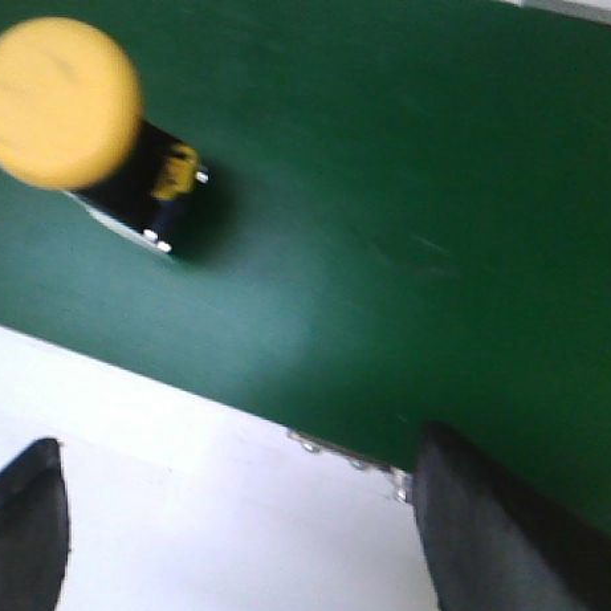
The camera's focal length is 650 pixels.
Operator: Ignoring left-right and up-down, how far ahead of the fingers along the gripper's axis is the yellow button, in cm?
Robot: 3 centimetres forward.
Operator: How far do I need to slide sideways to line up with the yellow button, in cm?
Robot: 4 centimetres left, more or less.
